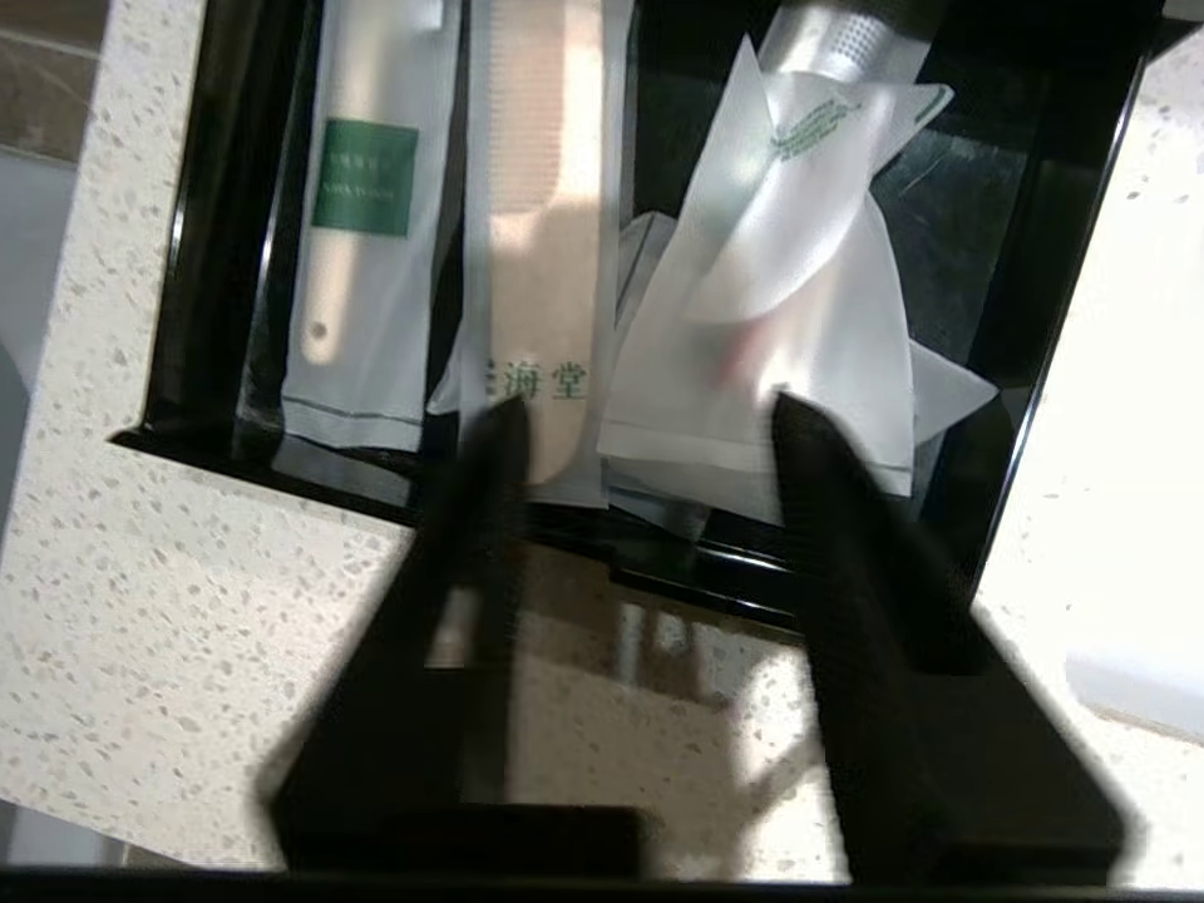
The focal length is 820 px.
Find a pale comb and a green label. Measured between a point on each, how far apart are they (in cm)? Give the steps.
Pale comb: at (539, 251), depth: about 19.9 cm
Green label: at (364, 179), depth: about 21.3 cm
Difference across the image: about 5.2 cm
Depth difference = 21.3 - 19.9 = 1.4 cm
Distance = sqrt(difference across the image^2 + depth difference^2) = sqrt(5.2^2 + 1.4^2) = 5.4 cm
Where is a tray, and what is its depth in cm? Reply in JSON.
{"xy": [210, 251], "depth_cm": 21.6}
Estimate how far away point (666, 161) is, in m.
0.21
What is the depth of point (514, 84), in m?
0.20
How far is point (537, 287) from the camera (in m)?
0.20
